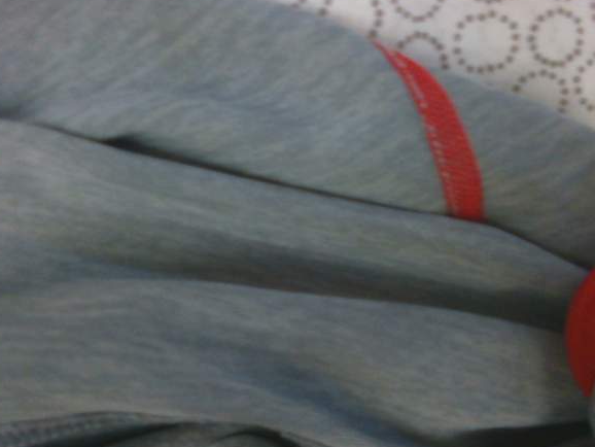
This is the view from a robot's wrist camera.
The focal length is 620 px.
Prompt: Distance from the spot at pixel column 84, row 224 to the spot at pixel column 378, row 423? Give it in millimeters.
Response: About 70 mm

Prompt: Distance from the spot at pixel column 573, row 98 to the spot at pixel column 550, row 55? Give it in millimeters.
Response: About 12 mm

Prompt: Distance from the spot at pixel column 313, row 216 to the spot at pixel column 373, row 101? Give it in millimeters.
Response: About 28 mm

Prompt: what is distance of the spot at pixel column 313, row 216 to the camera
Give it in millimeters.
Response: About 133 mm

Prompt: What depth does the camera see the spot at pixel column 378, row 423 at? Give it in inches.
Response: About 4.8 in

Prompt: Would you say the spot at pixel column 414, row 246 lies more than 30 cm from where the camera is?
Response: No

